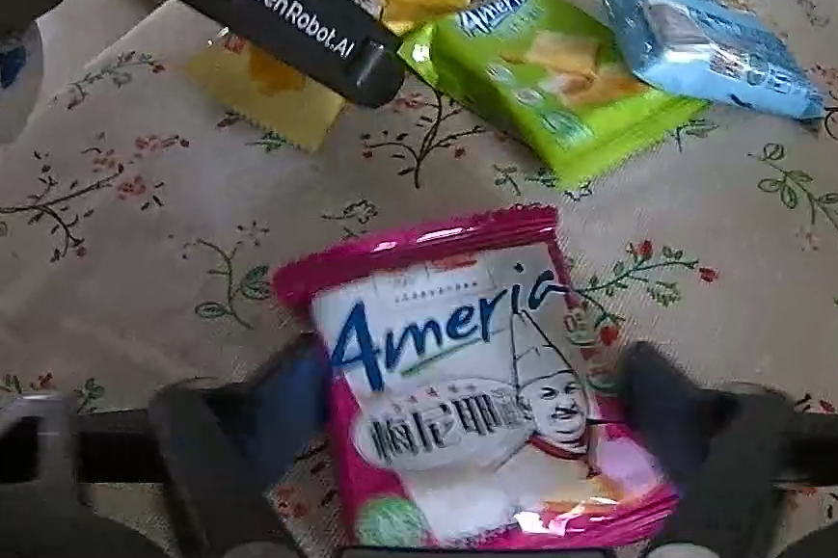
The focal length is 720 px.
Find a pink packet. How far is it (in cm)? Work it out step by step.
Position in the image: (474, 421)
Opposite edges: (330, 441), (594, 359)
Apparent size = sqrt((594 - 330)^2 + (441 - 359)^2) = 276 px
Actual size: about 5.2 cm
Depth = focal length * actual size / apparent size = 720 * 5.2 / 276 = 13.6 cm
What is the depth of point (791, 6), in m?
0.273
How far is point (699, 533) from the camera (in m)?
0.061
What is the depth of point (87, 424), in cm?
7.9
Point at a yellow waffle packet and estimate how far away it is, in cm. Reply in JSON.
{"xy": [244, 78], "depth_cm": 21.8}
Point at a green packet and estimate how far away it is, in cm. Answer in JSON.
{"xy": [528, 60], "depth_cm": 21.5}
